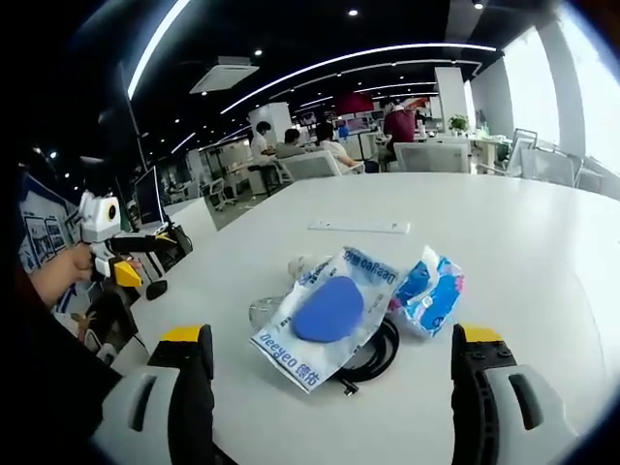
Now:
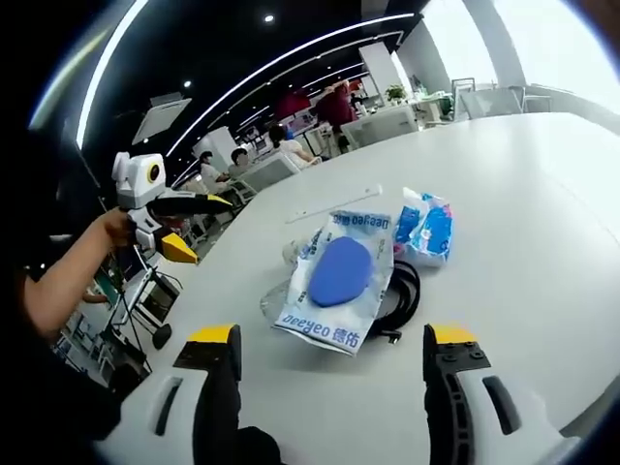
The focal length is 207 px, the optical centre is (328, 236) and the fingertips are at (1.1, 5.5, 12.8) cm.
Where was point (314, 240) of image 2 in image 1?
[317, 270]
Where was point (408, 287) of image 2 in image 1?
[386, 346]
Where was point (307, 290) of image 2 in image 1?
[293, 316]
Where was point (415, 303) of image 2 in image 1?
[385, 365]
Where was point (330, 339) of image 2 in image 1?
[293, 371]
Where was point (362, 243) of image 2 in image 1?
[361, 291]
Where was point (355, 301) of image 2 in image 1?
[330, 345]
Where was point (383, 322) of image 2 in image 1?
[347, 372]
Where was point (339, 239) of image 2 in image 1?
[341, 278]
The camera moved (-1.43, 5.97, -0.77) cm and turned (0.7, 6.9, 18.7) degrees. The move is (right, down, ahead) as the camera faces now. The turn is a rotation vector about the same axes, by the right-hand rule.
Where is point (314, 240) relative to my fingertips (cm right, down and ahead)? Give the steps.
Match in image 1: (317, 270)
Lens distortion: small
Corrected for the turn = (317, 270) rotated by (-0.7, -6.9, -18.7) degrees = (304, 279)
Shift in y = 279 - 240 = 39 px
Pixels from centre = 279 - 236 = 43 px
Depth = (focal length × move down - pixels from centre × move ahead) / shift = (207 × 5.97 - 43 × (-0.77)) / 39 = (1235.79 - (-33.11)) / 39 = 1268.9 / 39 = 32.5 cm
Right of the camera = (x - centre x) × depth / focal length = (314 - 328) × 32.5 / 207 = -2.2 cm
Down from the camera = (y - centre y) × depth / focal length = (240 - 236) × 32.5 / 207 = 0.6 cm
Offset = (right, down, depth) - fingertips = (-2.2, 0.6, 32.5) - (1.1, 5.5, 12.8) = (-3.3, -4.9, 19.7) cm
Would closing now pinch that exact spot? no
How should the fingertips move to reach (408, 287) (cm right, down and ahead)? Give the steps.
Match in image 1: (386, 346)
Lens distortion: too large to triangulate
Depth by eye ≈ 27.2 cm
Right of the camera ≈ 11.3 cm
Down from the camera ≈ 7.2 cm
Offset = (right, down, depth) - fingertips = (11.3, 7.2, 27.2) - (1.1, 5.5, 12.8) = (10.2, 1.7, 14.4) cm
Would closing now pinch that exact spot? no
